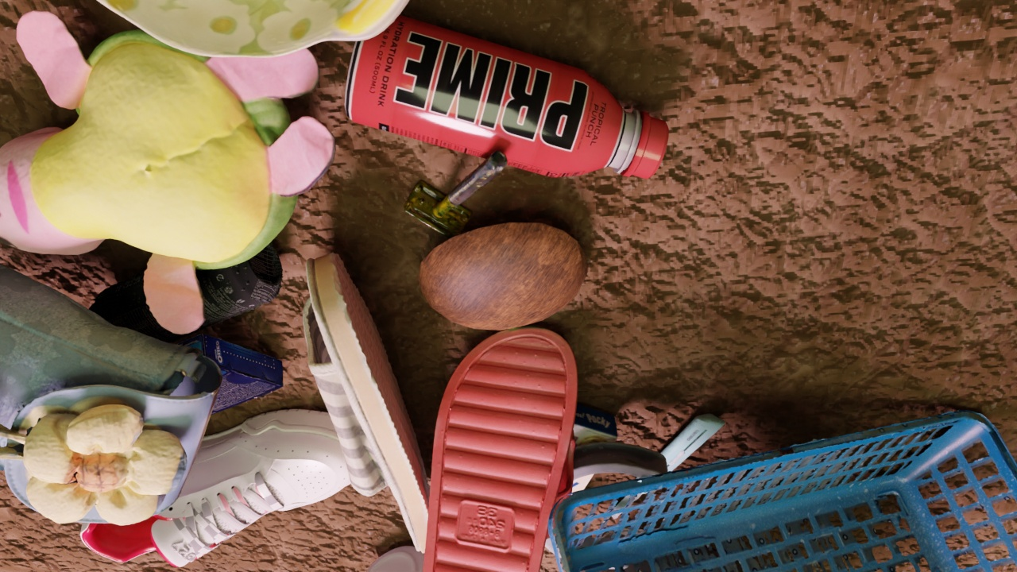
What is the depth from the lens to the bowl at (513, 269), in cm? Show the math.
Opposite edges: (423, 295), (583, 255)
Real size across the line of sight ≈ 10.9 cm
Size in the image = sqrt((583 - 423)^2 + (295 - 255)^2) = 165 px
Focal length ≈ 730 px
Depth = focal length * real size / size in the image = 730 * 10.9 / 165 = 48.2 cm
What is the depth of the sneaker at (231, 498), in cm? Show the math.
Opposite edges: (88, 547), (336, 432)
Real size across the line of sight ≈ 21.9 cm
Size in the image = sqrt((336 - 88)^2 + (547 - 432)^2) = 273 px
Depth = focal length * real size / size in the image = 730 * 21.9 / 273 = 58.6 cm
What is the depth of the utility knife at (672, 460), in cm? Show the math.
Opposite edges: (615, 505), (715, 415)
Real size across the line of sight ≈ 11.2 cm
Size in the image = sqrt((715 - 615)^2 + (505 - 415)^2) = 135 px
Depth = focal length * real size / size in the image = 730 * 11.2 / 135 = 60.6 cm
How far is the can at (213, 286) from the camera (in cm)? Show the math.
Opposite edges: (90, 309), (281, 265)
Real size across the line of sight ≈ 13.4 cm
Size in the image = sqrt((281 - 90)^2 + (309 - 265)^2) = 196 px
Depth = focal length * real size / size in the image = 730 * 13.4 / 196 = 49.9 cm
